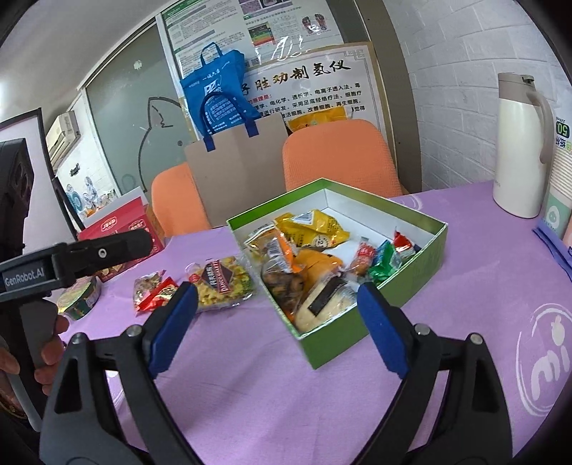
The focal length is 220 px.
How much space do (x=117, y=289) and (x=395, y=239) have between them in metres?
0.546

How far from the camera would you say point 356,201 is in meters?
0.346

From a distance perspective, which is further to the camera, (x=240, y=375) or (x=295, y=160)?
(x=295, y=160)

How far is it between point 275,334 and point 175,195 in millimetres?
831

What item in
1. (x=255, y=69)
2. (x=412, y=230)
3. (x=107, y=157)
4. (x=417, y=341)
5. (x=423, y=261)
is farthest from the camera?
(x=107, y=157)

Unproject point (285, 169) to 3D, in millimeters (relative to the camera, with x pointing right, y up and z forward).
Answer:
(26, 177, 662)

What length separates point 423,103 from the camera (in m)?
0.620

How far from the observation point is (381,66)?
2.142ft

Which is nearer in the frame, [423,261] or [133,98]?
[423,261]

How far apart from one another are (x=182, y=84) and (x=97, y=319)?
36.03 inches

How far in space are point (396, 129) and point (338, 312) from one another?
91.3 centimetres

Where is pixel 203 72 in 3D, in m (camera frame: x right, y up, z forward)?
(-0.302, 0.640, 0.721)

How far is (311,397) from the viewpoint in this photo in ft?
0.497

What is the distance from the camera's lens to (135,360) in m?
0.051

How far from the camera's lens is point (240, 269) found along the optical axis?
0.316 m

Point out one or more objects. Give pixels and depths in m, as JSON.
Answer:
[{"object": "yellow packet", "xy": [313, 229], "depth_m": 0.278}, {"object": "orange packet", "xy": [286, 250], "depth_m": 0.220}]

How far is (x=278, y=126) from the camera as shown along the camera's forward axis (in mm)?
702

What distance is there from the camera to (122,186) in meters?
1.250
